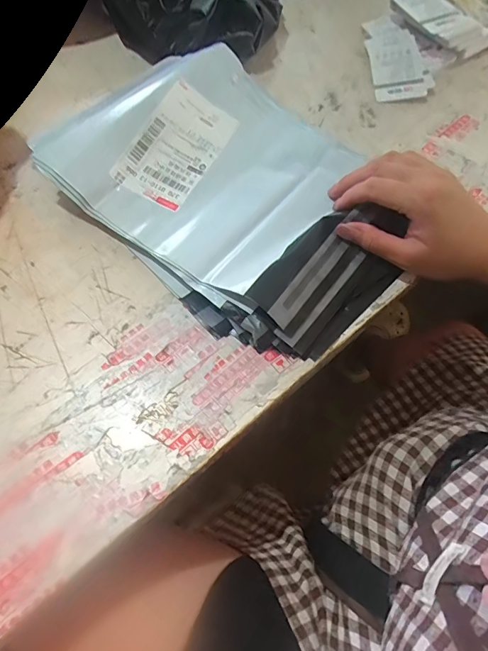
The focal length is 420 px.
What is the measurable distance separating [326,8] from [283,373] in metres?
0.522

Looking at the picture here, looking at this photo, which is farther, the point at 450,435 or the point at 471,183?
the point at 471,183

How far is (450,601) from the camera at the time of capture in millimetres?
212

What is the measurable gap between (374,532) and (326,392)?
0.699 meters

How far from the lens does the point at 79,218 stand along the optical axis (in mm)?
408

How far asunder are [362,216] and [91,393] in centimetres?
26.9

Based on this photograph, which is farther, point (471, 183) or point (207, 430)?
point (471, 183)

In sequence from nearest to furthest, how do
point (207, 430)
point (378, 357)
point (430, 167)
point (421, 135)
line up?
point (207, 430) < point (430, 167) < point (421, 135) < point (378, 357)

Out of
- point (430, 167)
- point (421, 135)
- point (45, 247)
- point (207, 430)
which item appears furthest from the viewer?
point (421, 135)

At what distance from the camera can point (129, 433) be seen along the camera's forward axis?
31.0 centimetres

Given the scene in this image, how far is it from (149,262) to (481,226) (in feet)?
0.917

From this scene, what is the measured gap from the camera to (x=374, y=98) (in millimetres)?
478

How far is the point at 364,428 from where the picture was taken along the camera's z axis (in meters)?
0.596

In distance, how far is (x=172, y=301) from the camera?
36.3cm

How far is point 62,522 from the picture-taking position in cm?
28.3

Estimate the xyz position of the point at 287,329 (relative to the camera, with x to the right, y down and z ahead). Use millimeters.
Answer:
(34, 3, 329)

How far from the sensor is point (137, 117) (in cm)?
41.5

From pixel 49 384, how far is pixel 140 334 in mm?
78

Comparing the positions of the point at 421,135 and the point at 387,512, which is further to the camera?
the point at 421,135

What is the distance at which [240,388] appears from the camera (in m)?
0.325

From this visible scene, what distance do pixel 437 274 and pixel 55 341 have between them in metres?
0.321

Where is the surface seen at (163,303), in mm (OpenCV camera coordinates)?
(-69, -19, 363)

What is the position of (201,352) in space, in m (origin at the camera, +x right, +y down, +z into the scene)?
(-0.034, 0.021, 0.341)
